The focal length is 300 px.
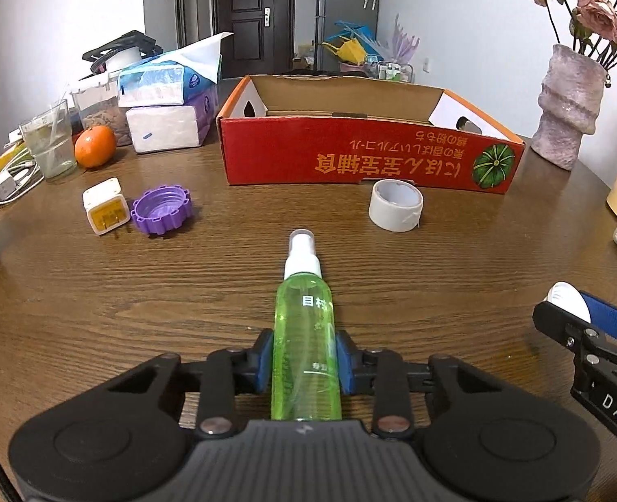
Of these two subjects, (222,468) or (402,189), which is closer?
(222,468)

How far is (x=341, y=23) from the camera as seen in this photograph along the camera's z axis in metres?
2.011

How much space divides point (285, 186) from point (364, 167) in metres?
0.079

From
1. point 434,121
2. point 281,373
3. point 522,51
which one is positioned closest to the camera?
point 281,373

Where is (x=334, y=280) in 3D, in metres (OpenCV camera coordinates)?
(0.018, 0.020, 0.209)

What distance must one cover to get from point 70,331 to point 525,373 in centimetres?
31.6

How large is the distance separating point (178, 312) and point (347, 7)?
9.914 ft

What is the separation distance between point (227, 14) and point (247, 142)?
461.0 centimetres

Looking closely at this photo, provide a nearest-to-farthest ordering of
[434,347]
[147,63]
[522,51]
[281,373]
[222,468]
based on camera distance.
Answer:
1. [222,468]
2. [281,373]
3. [434,347]
4. [147,63]
5. [522,51]

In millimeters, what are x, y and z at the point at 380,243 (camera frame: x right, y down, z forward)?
(57, -6, 237)

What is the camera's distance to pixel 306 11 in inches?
132.20

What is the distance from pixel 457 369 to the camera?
3.34 inches

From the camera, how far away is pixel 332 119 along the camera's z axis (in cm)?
24.9

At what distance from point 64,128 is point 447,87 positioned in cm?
161.4

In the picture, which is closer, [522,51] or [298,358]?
[298,358]

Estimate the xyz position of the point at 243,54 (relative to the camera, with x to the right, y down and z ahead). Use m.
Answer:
(-0.954, -2.907, 3.746)

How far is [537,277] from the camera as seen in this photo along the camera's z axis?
0.215m

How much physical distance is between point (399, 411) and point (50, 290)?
0.270 meters

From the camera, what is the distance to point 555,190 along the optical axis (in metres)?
0.350

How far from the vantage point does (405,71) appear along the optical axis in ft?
5.343

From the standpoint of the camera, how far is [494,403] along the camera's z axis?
5.9cm

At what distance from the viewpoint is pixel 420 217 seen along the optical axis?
26.6 centimetres

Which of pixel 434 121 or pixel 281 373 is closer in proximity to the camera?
pixel 281 373
